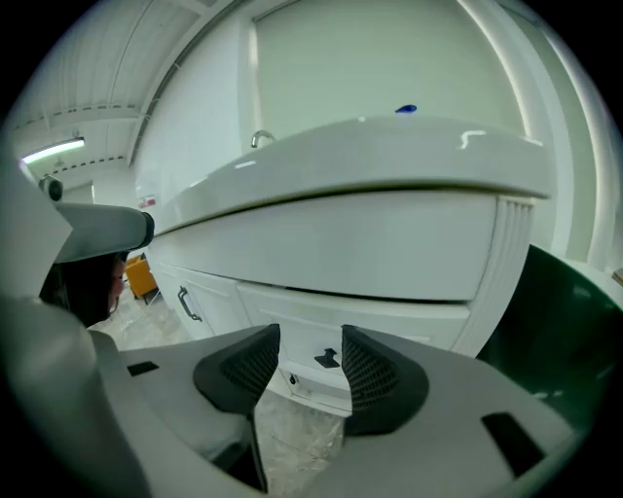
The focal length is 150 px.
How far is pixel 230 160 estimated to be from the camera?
2.313ft

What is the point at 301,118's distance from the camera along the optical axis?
635mm

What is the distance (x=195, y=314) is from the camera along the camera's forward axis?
0.367 metres

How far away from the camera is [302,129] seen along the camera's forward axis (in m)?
0.652

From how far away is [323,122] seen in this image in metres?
0.606

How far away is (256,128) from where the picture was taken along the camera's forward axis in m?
0.711

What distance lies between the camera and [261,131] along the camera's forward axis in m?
0.429
